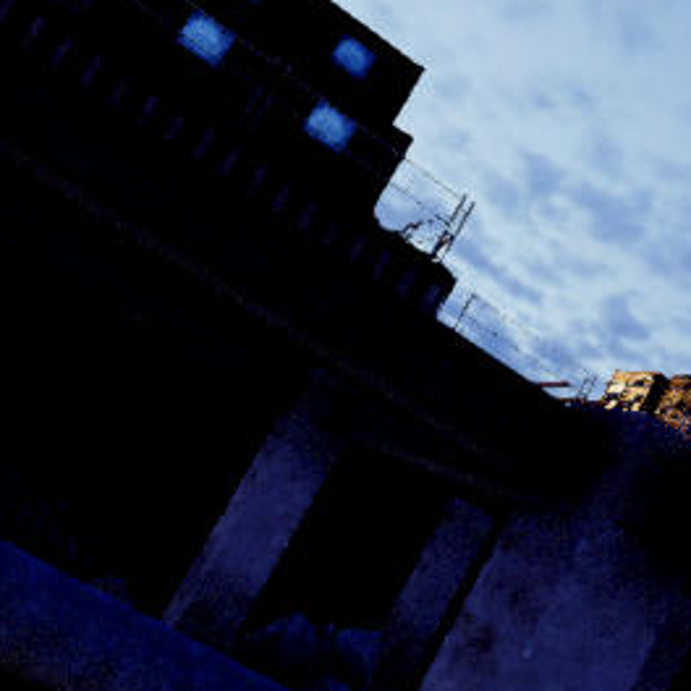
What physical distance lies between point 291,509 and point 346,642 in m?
4.66

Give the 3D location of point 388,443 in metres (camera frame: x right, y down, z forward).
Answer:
(0.32, 0.79, 6.74)

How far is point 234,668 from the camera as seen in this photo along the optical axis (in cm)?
574

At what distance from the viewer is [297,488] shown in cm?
875

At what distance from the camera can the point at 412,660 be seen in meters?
14.7

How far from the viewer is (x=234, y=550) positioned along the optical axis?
8.54 m

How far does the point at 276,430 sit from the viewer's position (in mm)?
9103

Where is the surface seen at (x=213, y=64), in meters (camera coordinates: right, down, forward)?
(-2.53, -5.26, 15.55)

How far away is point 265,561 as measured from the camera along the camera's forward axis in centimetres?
864

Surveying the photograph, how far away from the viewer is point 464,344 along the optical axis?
13.0ft

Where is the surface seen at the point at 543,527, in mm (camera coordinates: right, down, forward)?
(968, 914, 4298)

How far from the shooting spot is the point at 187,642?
5.65m

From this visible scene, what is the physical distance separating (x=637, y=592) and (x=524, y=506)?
2.23 feet

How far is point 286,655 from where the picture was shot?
11.3 m
